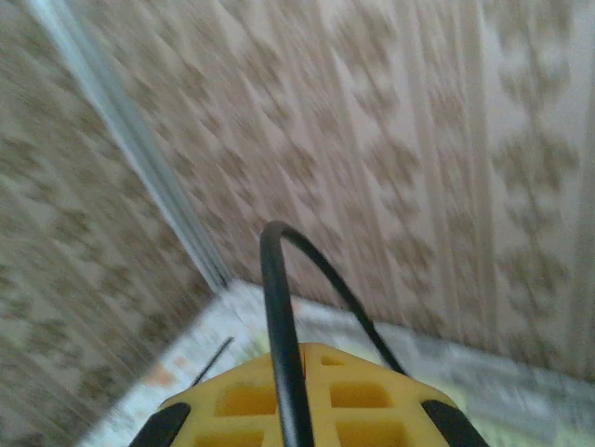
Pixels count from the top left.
Question: What's the depth of the spot at (316,392) in this frame? Answer in inches. Format: JSON
Answer: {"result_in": 2.6}

Question: The spot at (367,221) — depth? Answer in inches. Format: JSON
Answer: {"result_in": 19.6}

Question: Of the spot at (46,410) and the spot at (376,84), which has the smaller depth? Format: JSON
Answer: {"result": "spot at (376,84)"}

Question: Which is at a greater distance from the camera, the spot at (525,327) or the spot at (69,321)? Format: JSON
Answer: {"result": "spot at (69,321)"}

Question: Please give distance of the spot at (316,392) from the spot at (46,410). Answer in inches. Format: JSON
Answer: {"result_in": 30.7}

